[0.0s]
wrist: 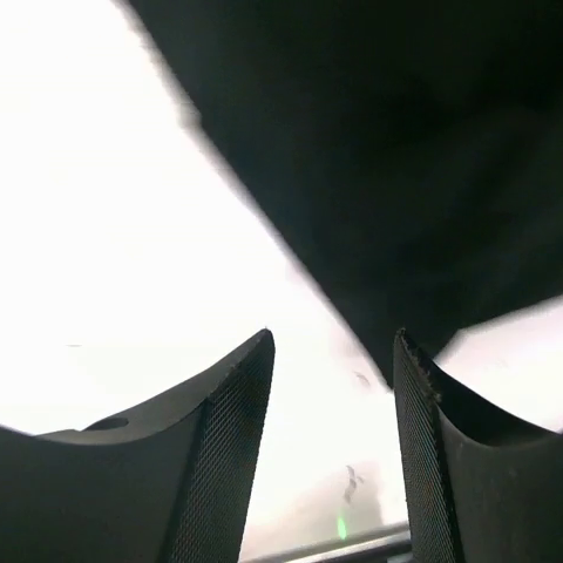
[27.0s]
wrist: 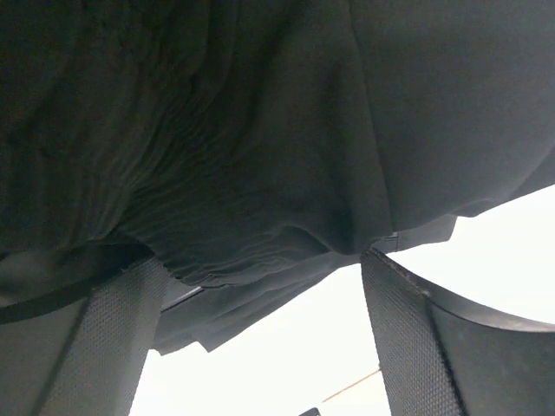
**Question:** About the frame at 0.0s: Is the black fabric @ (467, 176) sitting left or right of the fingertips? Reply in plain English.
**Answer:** Right for the black fabric @ (467, 176).

